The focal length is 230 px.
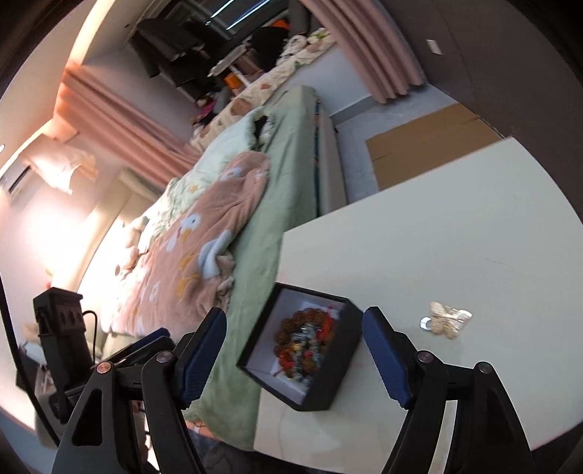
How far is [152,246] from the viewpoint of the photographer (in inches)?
43.05

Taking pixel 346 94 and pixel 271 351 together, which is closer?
pixel 271 351

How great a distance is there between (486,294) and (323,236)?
0.811 feet

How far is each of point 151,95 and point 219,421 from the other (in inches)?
100.23

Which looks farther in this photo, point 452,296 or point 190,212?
point 190,212

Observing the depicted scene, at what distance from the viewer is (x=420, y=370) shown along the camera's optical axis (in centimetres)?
6.2

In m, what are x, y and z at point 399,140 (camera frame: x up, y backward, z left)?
(0.532, -1.058, -0.580)

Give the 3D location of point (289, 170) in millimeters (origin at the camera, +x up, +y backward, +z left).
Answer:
(185, -614, 5)

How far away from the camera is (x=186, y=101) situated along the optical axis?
2.05 m

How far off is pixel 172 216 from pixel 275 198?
0.82 meters

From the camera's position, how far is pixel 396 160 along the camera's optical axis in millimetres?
995

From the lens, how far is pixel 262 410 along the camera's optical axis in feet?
0.76

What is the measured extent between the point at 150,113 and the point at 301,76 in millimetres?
1401

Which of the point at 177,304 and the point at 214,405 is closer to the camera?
the point at 214,405

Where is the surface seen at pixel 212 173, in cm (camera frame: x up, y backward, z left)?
(26.2, -86.9, 32.0)

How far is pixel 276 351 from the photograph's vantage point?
9.96 inches

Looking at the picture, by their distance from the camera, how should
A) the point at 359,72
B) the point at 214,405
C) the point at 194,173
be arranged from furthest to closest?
the point at 359,72
the point at 194,173
the point at 214,405

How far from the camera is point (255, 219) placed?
0.55 m

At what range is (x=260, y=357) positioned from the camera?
0.817ft

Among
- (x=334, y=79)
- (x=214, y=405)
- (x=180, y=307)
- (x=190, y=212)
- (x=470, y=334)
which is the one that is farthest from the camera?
(x=334, y=79)

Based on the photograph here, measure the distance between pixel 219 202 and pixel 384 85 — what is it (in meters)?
1.34

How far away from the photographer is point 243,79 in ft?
4.74

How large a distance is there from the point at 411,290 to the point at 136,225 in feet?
5.43
